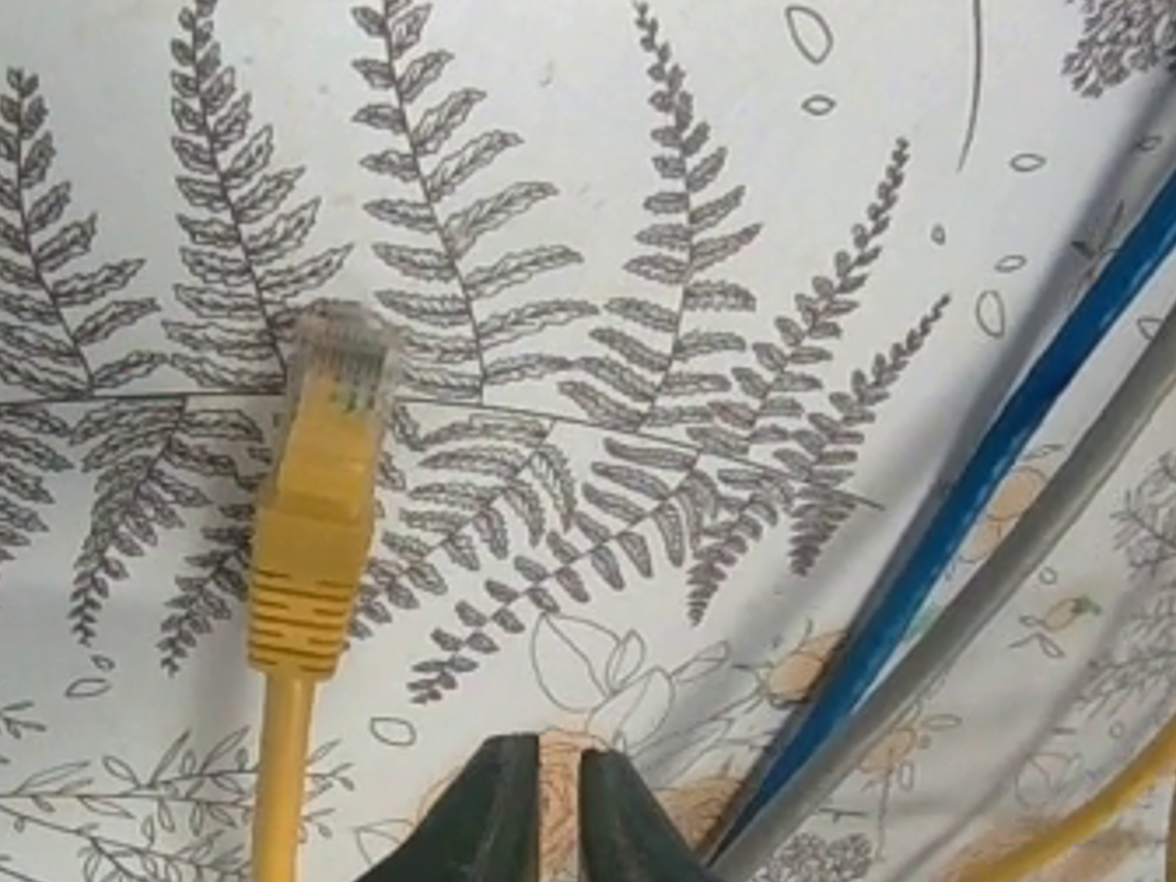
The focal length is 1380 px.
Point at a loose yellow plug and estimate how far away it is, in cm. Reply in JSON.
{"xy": [320, 463], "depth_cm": 15.2}
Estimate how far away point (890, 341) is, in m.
0.192
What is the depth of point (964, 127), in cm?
17.3
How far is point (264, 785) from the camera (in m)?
0.181
